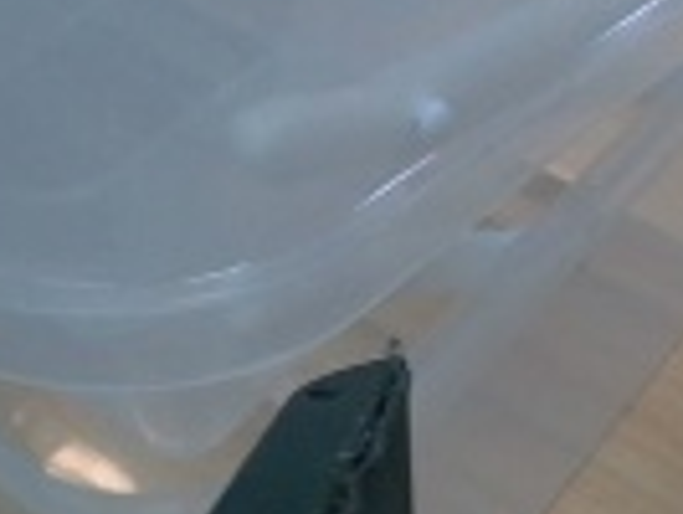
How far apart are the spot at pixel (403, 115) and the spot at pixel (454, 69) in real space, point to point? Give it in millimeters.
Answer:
11 mm
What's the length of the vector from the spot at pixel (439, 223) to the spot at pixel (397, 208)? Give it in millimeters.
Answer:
8 mm
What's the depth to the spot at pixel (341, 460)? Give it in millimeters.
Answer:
86 mm
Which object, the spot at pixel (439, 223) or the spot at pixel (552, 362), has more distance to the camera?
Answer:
the spot at pixel (552, 362)
